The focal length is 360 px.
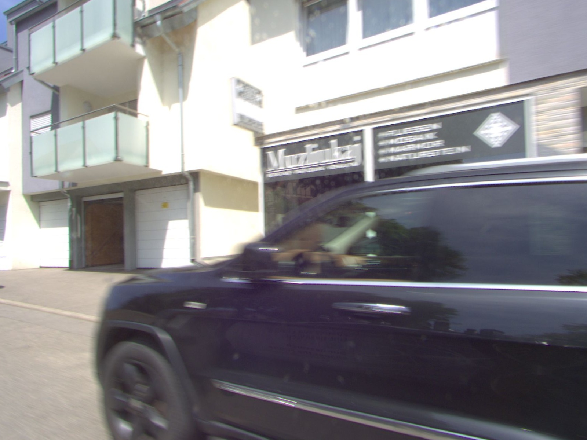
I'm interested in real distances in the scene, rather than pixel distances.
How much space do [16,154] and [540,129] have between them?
1493 centimetres

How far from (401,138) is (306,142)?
5.70 ft

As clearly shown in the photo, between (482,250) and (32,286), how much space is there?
10035mm

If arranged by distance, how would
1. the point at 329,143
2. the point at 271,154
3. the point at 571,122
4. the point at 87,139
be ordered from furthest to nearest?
the point at 87,139
the point at 271,154
the point at 329,143
the point at 571,122

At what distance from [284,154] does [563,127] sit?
168 inches

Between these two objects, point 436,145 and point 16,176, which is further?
point 16,176

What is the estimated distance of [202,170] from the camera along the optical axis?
30.1 feet

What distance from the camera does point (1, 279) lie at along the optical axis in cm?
964

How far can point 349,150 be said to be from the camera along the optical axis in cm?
625

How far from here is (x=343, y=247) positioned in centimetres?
325

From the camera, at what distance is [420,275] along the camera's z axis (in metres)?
3.15

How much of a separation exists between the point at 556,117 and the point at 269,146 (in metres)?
4.58

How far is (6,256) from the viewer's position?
40.4 feet

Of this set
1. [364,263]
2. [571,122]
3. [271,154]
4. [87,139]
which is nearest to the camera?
[364,263]

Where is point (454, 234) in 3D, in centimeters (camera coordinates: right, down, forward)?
(69, 6, 154)

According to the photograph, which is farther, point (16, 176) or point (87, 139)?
point (16, 176)

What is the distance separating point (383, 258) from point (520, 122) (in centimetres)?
340

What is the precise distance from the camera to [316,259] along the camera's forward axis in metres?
2.52

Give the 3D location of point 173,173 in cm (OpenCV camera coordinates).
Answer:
(-316, -117, 946)

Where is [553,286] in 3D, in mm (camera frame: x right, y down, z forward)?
(1848, 456, 2577)

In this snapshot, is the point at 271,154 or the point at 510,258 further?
the point at 271,154

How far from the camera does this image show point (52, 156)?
380 inches

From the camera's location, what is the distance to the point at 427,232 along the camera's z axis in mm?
1584
